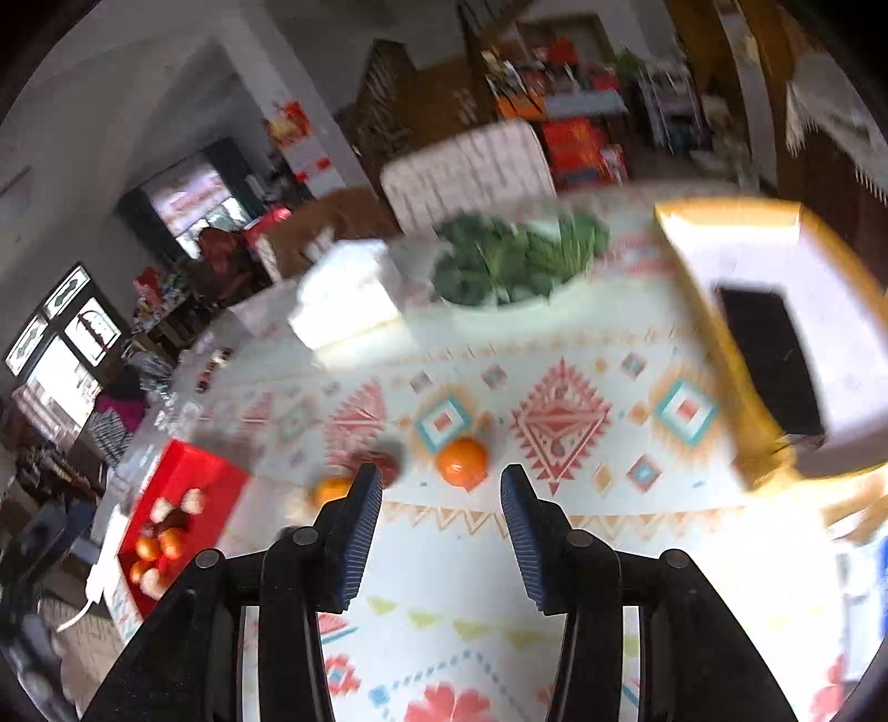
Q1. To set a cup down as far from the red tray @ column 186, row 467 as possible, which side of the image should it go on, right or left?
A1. Right

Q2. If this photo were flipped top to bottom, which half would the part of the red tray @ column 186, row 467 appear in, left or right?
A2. Left

